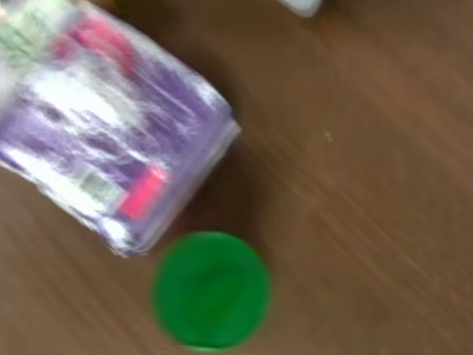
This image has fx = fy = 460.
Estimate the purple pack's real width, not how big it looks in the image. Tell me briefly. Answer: About 13.0 cm across.
